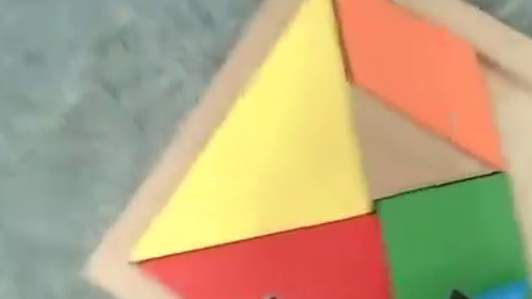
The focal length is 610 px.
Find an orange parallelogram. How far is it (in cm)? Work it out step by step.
Position in the image: (409, 60)
Opposite edges: (394, 108), (445, 28)
Size in pixels = √((445 − 394)² + (108 − 28)²) = 95 px
Physical size ≈ 2.5 cm
Distance from the camera = focal length × physical size ÷ size in pixels = 610 × 2.5 ÷ 95 = 16.1 cm
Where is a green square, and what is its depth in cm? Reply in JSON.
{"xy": [451, 241], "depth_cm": 15.7}
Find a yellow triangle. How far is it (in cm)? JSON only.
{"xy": [276, 148], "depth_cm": 16.1}
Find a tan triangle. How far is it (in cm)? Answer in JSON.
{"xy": [396, 153], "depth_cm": 15.9}
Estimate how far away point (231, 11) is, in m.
0.17
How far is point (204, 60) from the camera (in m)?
0.17
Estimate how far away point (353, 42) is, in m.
0.16
